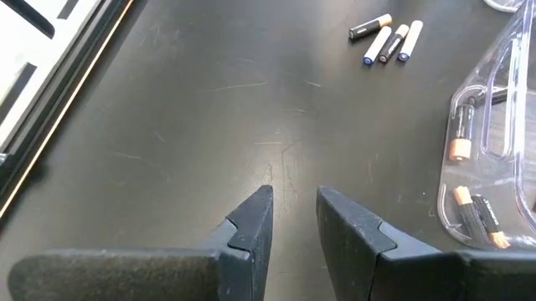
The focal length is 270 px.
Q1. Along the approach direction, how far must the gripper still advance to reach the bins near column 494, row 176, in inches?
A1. Estimated 4.3 inches.

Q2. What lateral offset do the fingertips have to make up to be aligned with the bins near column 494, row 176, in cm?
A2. Approximately 17.8 centimetres to the right.

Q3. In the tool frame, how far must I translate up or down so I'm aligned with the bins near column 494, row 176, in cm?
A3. Go 4.0 centimetres down.

